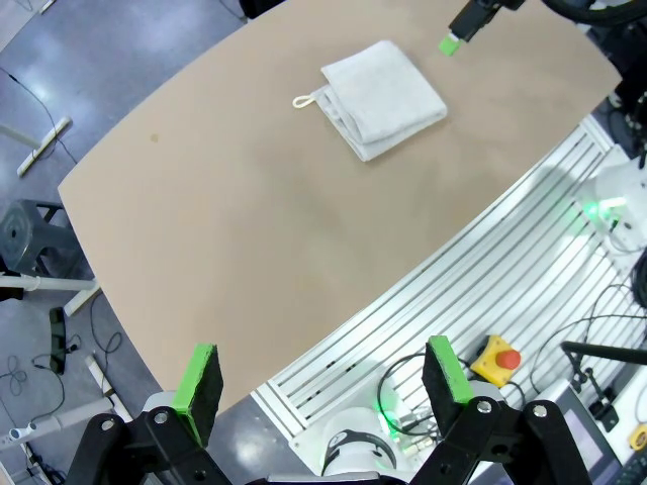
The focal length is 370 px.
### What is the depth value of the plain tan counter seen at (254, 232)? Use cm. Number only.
61.0

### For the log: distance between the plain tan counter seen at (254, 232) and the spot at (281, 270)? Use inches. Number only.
3.1

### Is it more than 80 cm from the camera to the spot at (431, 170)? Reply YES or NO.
NO.

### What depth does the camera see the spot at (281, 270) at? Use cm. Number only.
59.9

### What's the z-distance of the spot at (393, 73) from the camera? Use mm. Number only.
591

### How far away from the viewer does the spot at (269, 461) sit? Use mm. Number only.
1404

